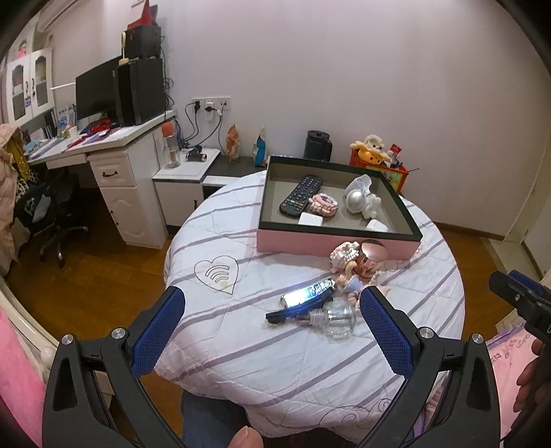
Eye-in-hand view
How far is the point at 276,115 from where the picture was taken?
Measured from the camera, the point at 276,115 is 113.2 cm away.

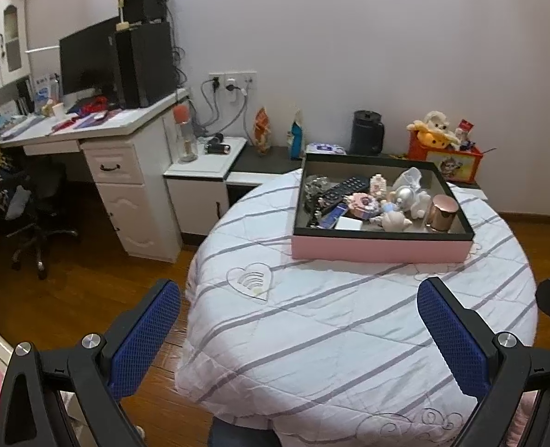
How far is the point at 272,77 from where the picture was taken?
Measured from the camera, the point at 272,77 is 122.4 cm away.

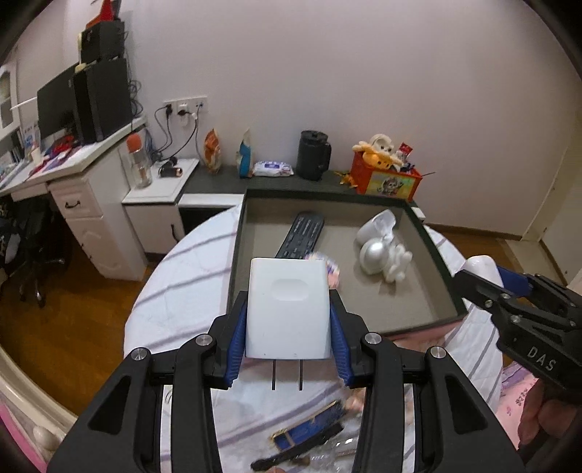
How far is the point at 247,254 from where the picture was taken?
Measured from the camera, the point at 247,254 is 30.9 cm away.

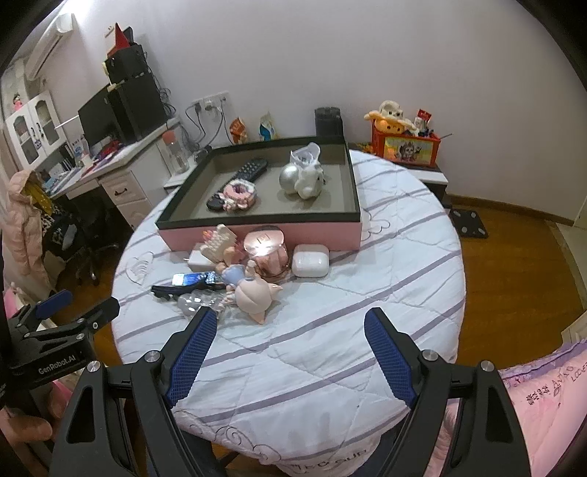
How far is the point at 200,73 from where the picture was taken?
Measured from the camera, the point at 200,73 is 90.5 cm away.

